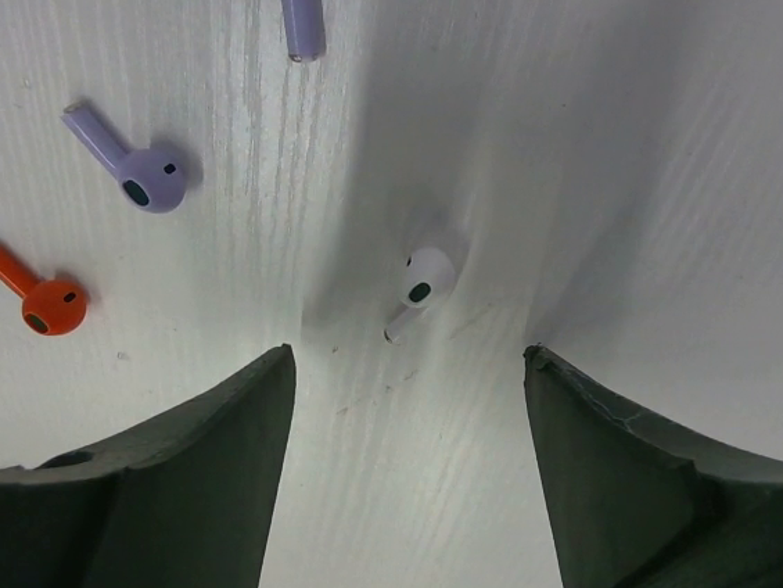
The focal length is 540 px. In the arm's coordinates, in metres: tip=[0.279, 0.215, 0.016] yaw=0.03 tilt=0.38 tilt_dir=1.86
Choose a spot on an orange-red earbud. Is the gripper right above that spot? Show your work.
Orange-red earbud: pixel (53, 304)
Where the gripper would land: (411, 341)
Gap right in the image ≈ -0.100 m
Gap up in the image ≈ 0.013 m
Image right, in the arm's axes = (cos(yaw), sin(yaw)) = (cos(0.03), sin(0.03)) = (1.000, 0.030)
Image up, in the arm's axes = (-sin(yaw), cos(yaw)) = (-0.030, 1.000)
Move = gap right × image right + gap up × image up = -0.100 × (1.000, 0.030) + 0.013 × (-0.030, 1.000) = (-0.100, 0.010) m
New position = tip + move = (0.279, 0.215) + (-0.100, 0.010) = (0.179, 0.225) m
Distance to move = √((-0.100)² + 0.010²) = 0.100 m
Lined up (within 0.02 m)? 0.100 ≥ 0.02, so no
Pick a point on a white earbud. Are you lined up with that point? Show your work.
White earbud: pixel (430, 279)
Where the gripper would land: (411, 341)
Gap right in the image ≈ 0.006 m
Gap up in the image ≈ 0.023 m
Image right, in the arm's axes = (cos(yaw), sin(yaw)) = (cos(0.03), sin(0.03)) = (1.000, 0.030)
Image up, in the arm's axes = (-sin(yaw), cos(yaw)) = (-0.030, 1.000)
Move = gap right × image right + gap up × image up = 0.006 × (1.000, 0.030) + 0.023 × (-0.030, 1.000) = (0.005, 0.023) m
New position = tip + move = (0.279, 0.215) + (0.005, 0.023) = (0.284, 0.238) m
Distance to move = √(0.005² + 0.023²) = 0.024 m
Lined up (within 0.02 m)? 0.024 ≥ 0.02, so no
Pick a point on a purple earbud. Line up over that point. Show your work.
Purple earbud: pixel (148, 175)
Where the gripper would land: (411, 341)
Gap right in the image ≈ -0.059 m
Gap up in the image ≈ 0.052 m
Image right, in the arm's axes = (cos(yaw), sin(yaw)) = (cos(0.03), sin(0.03)) = (1.000, 0.030)
Image up, in the arm's axes = (-sin(yaw), cos(yaw)) = (-0.030, 1.000)
Move = gap right × image right + gap up × image up = -0.059 × (1.000, 0.030) + 0.052 × (-0.030, 1.000) = (-0.061, 0.050) m
New position = tip + move = (0.279, 0.215) + (-0.061, 0.050) = (0.218, 0.265) m
Distance to move = √((-0.061)² + 0.050²) = 0.079 m
Lined up before moving (within 0.02 m)? 0.079 ≥ 0.02, so no
